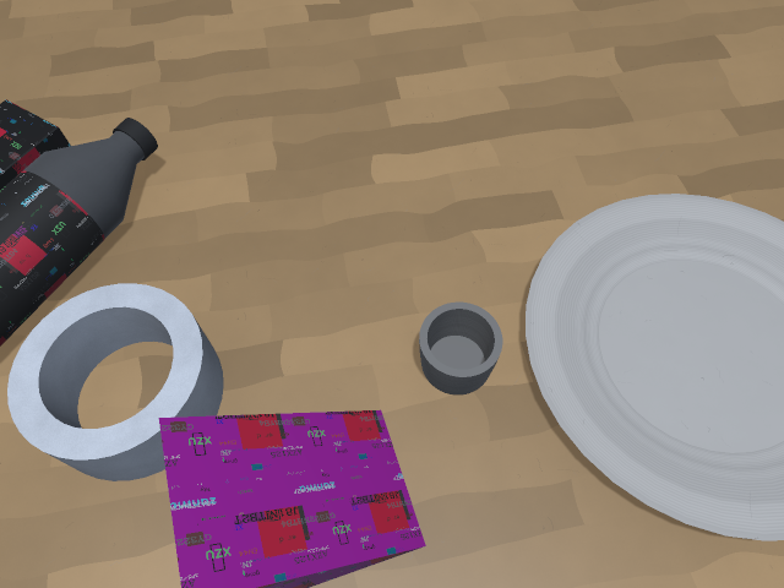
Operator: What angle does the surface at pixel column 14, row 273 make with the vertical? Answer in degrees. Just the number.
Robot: 31
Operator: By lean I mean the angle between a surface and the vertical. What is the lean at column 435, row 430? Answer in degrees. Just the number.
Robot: 90
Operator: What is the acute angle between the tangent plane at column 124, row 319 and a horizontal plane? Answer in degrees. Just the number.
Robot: 90
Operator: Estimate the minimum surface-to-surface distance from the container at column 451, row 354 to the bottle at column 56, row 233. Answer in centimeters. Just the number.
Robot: 23.2
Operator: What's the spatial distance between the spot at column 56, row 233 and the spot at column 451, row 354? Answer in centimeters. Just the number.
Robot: 26.9
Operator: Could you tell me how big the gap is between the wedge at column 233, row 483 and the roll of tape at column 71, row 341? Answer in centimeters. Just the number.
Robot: 1.5
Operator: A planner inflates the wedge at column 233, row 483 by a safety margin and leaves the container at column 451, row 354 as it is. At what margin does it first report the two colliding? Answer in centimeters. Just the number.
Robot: 3.6
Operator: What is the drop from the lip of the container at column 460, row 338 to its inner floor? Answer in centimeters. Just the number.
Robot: 3.3
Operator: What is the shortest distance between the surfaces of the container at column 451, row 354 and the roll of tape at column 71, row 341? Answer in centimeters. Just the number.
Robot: 12.7
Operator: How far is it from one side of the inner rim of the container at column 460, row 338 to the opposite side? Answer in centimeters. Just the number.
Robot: 4.1
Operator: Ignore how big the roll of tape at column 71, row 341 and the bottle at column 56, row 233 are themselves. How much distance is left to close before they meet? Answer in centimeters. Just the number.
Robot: 3.2
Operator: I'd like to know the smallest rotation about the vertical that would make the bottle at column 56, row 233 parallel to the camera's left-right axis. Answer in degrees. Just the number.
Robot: 61
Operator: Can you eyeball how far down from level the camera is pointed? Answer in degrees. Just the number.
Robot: 60
